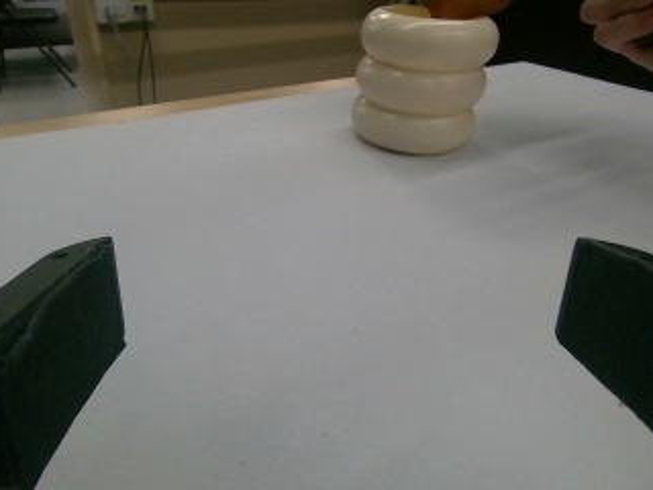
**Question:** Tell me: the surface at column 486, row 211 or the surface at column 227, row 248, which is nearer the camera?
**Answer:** the surface at column 227, row 248

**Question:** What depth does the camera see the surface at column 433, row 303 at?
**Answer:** about 8.6 in

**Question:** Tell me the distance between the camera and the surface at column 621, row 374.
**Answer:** about 3.4 in

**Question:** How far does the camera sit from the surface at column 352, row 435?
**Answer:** about 6.2 in

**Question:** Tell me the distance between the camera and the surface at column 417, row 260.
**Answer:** about 9.8 in

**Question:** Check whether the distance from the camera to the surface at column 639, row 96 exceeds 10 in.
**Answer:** yes

